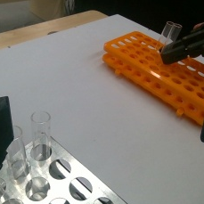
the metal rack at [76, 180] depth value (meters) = 0.159
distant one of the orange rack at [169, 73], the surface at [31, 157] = orange rack at [169, 73]
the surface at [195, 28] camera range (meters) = 0.357
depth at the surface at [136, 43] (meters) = 0.414
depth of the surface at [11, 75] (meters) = 0.340
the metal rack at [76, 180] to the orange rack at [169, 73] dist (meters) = 0.265
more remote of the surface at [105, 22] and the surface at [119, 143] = surface at [105, 22]
